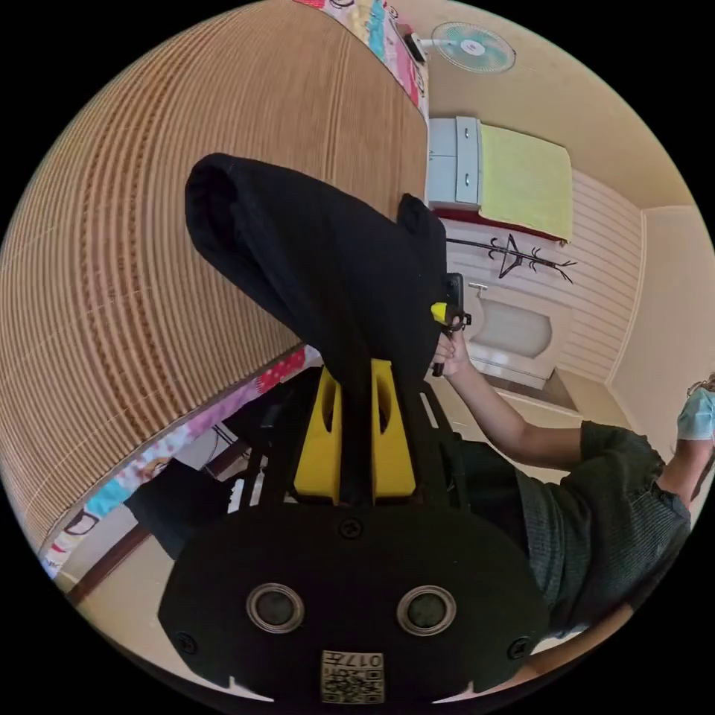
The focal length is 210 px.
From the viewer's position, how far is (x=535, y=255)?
122.7cm

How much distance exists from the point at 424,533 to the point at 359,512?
1.9 centimetres

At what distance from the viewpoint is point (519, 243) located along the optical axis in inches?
49.96

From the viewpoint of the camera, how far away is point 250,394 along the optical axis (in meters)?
0.29

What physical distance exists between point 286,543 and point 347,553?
16 millimetres

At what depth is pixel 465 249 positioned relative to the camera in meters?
1.57

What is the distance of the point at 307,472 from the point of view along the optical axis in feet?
0.21

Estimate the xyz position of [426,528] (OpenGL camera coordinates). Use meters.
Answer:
(0.017, -0.044, -0.045)

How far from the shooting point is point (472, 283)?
167.6 cm

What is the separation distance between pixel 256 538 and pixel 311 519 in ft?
0.06

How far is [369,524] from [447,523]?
0.072 feet

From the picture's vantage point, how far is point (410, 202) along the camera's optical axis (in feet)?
1.88

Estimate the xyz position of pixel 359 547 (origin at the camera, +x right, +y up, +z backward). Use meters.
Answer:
(-0.001, -0.046, -0.041)

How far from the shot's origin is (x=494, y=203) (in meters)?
1.10

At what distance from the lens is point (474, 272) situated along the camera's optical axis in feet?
5.34

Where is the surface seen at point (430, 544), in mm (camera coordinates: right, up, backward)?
(18, -47, -42)
